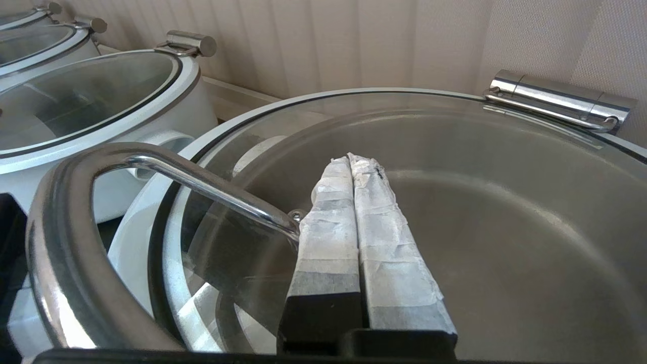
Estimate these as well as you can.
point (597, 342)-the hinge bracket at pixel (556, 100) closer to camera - Point (597, 342).
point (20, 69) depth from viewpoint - 59.2 cm.
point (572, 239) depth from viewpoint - 23.8 cm.
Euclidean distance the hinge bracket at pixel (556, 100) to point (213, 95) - 56.1 cm.
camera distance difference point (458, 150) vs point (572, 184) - 4.5 cm.
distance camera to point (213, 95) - 63.5 cm.
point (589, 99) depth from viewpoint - 26.1 cm.
